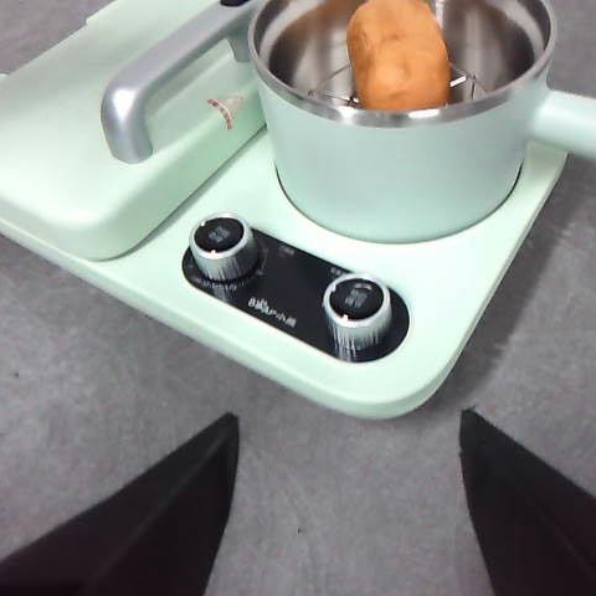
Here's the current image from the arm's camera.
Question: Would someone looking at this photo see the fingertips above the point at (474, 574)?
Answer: yes

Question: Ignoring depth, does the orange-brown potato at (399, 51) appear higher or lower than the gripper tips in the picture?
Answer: higher

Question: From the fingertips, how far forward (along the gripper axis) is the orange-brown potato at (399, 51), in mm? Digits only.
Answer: 208

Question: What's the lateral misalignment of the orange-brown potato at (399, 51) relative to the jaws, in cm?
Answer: right by 2.6

